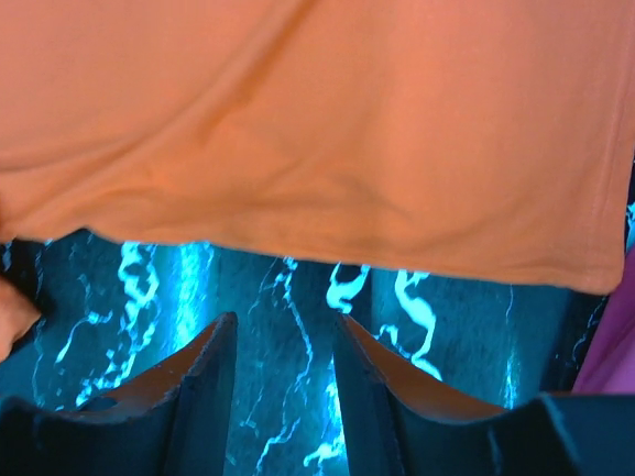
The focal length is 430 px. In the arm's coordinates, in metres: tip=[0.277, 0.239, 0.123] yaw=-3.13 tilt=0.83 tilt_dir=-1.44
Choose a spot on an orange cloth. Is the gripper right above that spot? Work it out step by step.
Orange cloth: at (438, 136)
Where the gripper would land: (309, 292)
Offset right in the image: about 0.074 m
Offset up in the image: about 0.088 m
Image right, in the arm's axes = (cos(yaw), sin(yaw)) = (cos(-3.13), sin(-3.13)) = (-1.000, -0.012)
Image up, in the arm's axes = (-sin(yaw), cos(yaw)) = (0.012, -1.000)
Move = offset right * image right + offset up * image up = 0.074 * (-1.000, -0.012) + 0.088 * (0.012, -1.000) = (-0.073, -0.089) m
Target = tip + move = (0.277, 0.239) + (-0.073, -0.089) = (0.204, 0.150) m
Distance to move = sqrt((-0.073)^2 + (-0.089)^2) = 0.115 m
Lined up (within 0.02 m)? 0.115 >= 0.02, so no
